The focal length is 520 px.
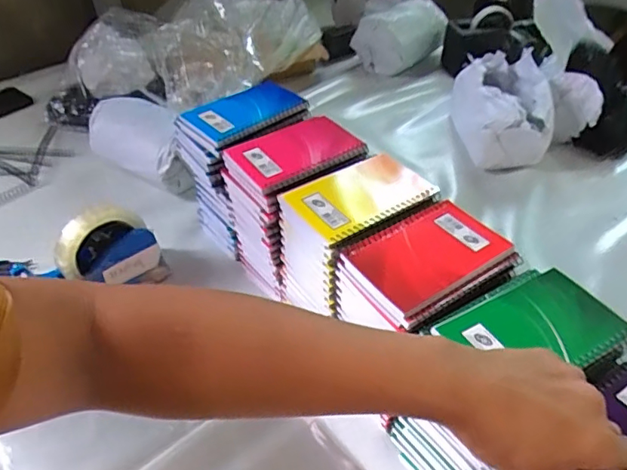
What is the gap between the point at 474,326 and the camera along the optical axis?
39.4 cm

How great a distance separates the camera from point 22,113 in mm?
960

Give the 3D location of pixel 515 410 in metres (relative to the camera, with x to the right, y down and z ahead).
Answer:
(0.109, 0.094, 0.278)

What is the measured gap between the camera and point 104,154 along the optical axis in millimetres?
807

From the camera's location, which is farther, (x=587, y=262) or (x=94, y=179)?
(x=94, y=179)

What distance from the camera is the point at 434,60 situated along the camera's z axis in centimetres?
111.5

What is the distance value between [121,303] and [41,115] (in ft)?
2.588

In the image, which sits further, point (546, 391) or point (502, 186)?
point (502, 186)

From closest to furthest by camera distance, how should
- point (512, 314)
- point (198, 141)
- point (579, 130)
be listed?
point (512, 314) < point (198, 141) < point (579, 130)

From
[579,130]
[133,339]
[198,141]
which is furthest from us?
[579,130]

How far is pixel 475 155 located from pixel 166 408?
669 millimetres

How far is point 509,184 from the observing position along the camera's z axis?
80.5cm

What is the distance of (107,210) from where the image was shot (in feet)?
1.921

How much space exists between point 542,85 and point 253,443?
0.689 m

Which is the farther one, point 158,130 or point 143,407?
point 158,130

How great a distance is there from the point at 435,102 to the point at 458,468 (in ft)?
2.430

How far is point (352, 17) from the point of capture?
115.6 cm

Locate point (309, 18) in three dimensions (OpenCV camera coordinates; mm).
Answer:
(-8, -433, 1035)

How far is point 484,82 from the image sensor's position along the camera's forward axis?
2.730 feet

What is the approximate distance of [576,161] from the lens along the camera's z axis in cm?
89.0

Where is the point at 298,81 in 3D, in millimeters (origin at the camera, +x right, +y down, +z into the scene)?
(-31, -319, 1078)

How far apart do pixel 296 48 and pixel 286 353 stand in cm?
85.0

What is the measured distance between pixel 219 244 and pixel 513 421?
494 mm
